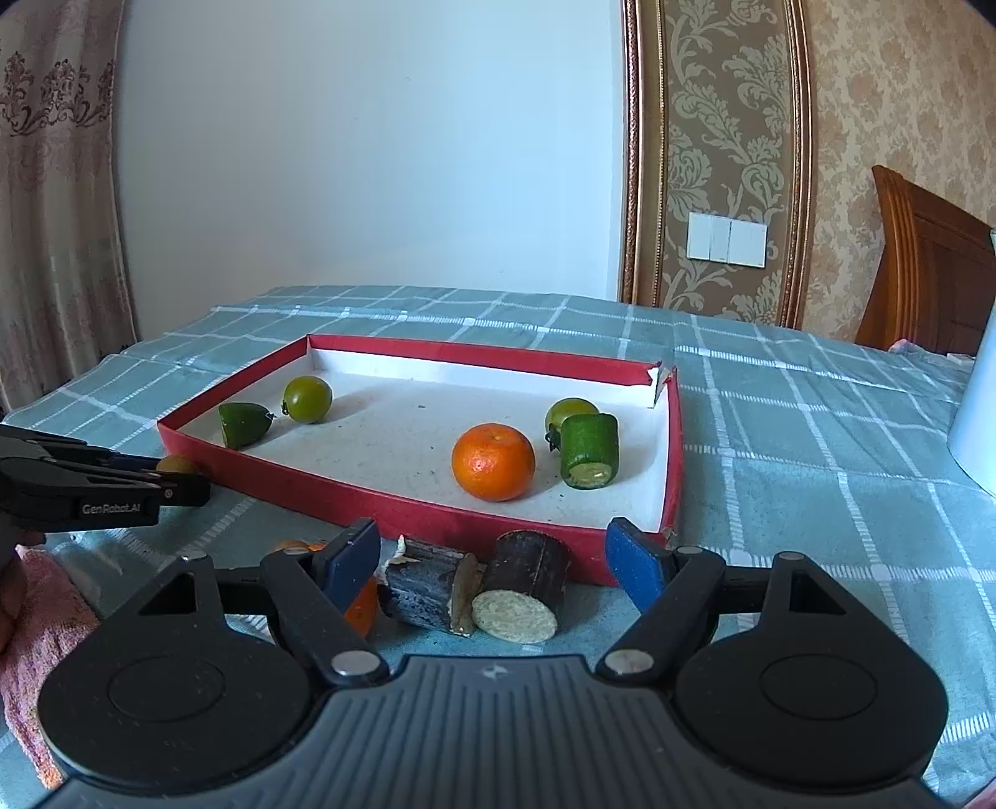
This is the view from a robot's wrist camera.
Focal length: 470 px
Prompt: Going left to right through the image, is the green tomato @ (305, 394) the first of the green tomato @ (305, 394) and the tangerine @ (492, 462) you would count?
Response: yes

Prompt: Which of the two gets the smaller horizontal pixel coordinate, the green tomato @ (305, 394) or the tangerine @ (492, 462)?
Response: the green tomato

